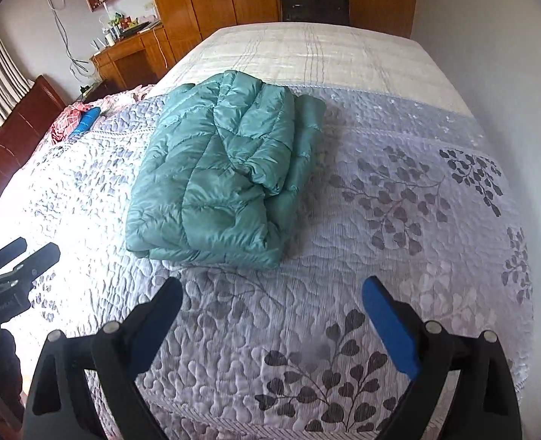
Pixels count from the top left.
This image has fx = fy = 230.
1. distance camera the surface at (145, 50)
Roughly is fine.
184 cm.
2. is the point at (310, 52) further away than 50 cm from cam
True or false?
True.
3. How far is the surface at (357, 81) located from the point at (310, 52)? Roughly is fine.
25 cm.
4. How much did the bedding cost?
The photo can't tell us what the bedding cost.
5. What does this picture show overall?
A green quilted item lies on a bed with leaf-patterned bedding, with dark gripper jaws at the bottom of the view and wooden furniture behind.
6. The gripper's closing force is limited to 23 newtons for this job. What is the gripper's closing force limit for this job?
23 newtons
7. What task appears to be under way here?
Folding a quilted item
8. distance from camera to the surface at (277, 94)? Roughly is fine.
27 cm.
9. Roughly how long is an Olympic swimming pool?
An Olympic swimming pool is 50 metres long.
